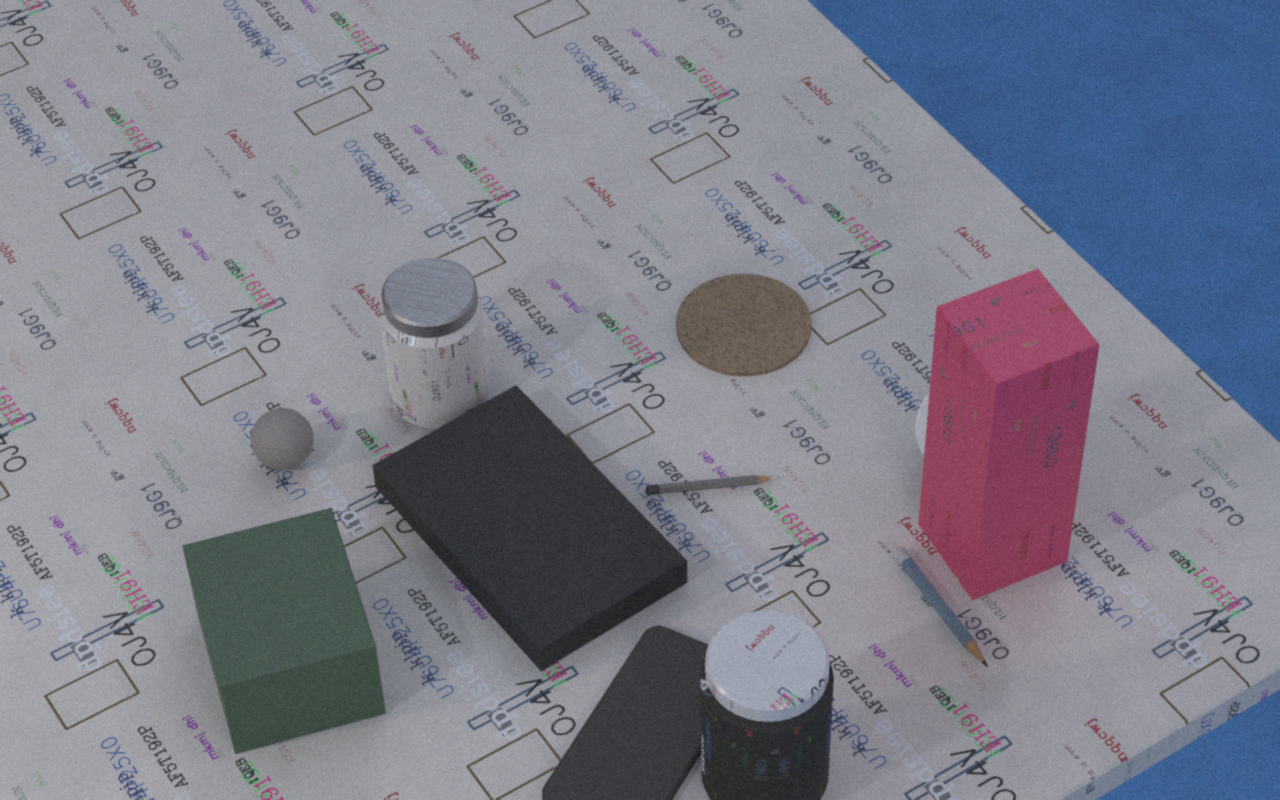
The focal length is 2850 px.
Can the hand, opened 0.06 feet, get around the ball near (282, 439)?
no
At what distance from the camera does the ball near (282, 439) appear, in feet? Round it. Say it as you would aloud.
six feet
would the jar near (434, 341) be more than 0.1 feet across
yes
